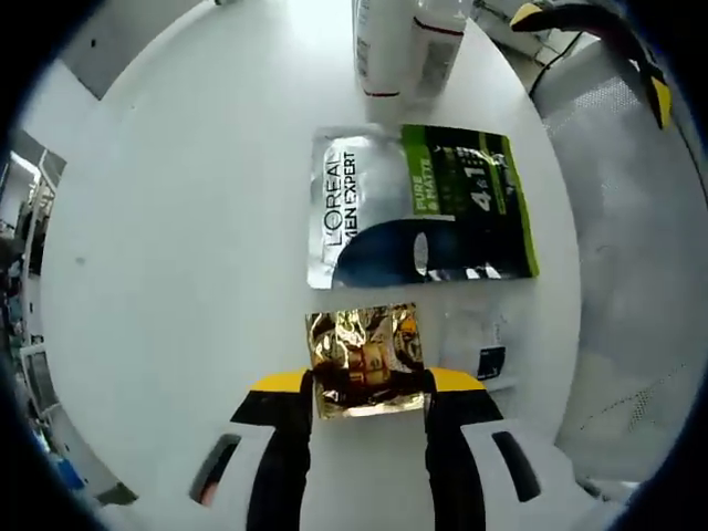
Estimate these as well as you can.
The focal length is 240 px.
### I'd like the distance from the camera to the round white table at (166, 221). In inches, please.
Around 5.8 in.

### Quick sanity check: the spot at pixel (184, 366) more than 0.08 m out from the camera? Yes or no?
Yes.

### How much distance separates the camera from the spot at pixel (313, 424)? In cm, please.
Around 12.6 cm.

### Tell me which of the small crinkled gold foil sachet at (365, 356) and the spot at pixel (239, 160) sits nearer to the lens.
The small crinkled gold foil sachet at (365, 356).

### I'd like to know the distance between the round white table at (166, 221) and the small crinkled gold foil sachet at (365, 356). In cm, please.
Around 19.1 cm.

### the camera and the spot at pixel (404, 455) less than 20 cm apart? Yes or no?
Yes.

